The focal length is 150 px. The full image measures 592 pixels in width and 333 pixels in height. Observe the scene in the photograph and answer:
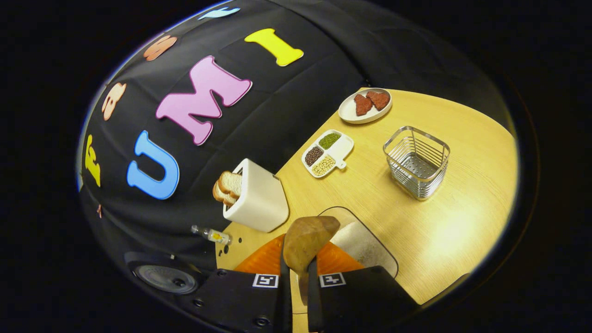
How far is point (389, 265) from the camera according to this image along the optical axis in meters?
0.154

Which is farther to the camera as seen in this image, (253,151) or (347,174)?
(253,151)

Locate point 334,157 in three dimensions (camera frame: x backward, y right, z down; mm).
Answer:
(-398, 103, -39)

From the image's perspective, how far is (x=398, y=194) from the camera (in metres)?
0.231

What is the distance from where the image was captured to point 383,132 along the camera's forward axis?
0.329 metres

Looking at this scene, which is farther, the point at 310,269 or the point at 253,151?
the point at 253,151

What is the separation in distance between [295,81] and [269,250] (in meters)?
0.694

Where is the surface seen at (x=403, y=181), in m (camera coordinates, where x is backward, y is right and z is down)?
(-0.216, 0.190, 0.023)

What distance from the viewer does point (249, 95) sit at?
1.672ft

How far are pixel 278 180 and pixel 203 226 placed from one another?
53.6 centimetres

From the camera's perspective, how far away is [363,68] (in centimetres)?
60.0

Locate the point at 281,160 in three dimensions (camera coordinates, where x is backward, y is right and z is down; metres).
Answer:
(-0.676, -0.072, -0.050)

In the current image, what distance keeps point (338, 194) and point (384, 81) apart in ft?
2.681

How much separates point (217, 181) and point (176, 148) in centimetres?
33.7

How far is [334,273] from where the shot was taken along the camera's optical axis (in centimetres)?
6.4

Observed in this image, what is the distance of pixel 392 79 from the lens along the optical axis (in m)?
0.552

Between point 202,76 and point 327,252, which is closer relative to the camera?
point 327,252

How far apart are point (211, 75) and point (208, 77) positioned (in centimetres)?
1.3

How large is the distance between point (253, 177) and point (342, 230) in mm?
272

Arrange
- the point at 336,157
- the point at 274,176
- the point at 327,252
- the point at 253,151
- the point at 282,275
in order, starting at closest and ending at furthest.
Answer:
1. the point at 282,275
2. the point at 327,252
3. the point at 336,157
4. the point at 274,176
5. the point at 253,151

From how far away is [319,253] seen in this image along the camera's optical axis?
9.5cm

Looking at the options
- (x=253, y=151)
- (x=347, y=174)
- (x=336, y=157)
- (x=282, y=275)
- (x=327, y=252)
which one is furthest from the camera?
(x=253, y=151)

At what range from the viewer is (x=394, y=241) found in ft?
0.606
